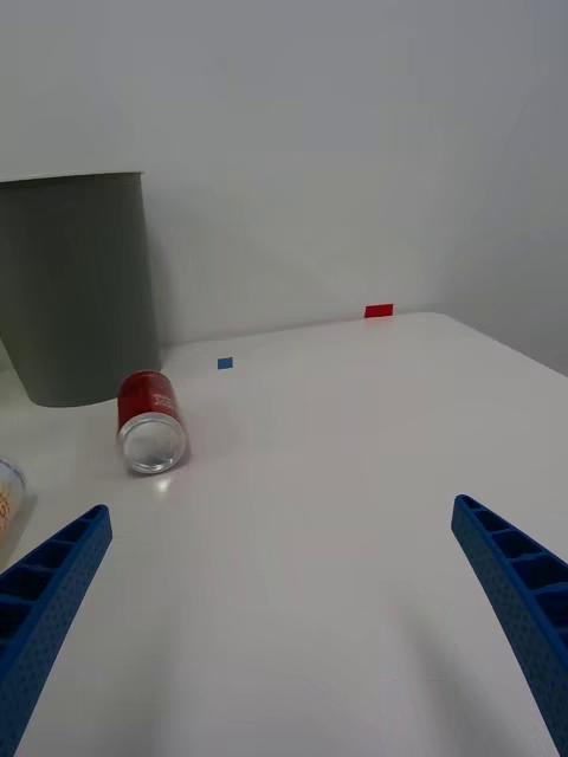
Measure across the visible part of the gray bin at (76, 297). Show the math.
True size ≈ 23.3 cm
Edge pixels: (64, 176), (85, 404)
Apparent size = sqrt((85 - 64)^2 + (404 - 176)^2) = 229 px
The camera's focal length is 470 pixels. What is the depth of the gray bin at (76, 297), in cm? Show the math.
Depth = focal length * true size / apparent size = 470 * 23.3 / 229 = 47.8 cm
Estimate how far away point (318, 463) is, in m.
0.363
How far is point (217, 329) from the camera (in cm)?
68.8
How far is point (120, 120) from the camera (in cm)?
55.7
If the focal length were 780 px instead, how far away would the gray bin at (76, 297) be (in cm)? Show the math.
Depth = focal length * true size / apparent size = 780 * 23.3 / 229 = 79.4 cm
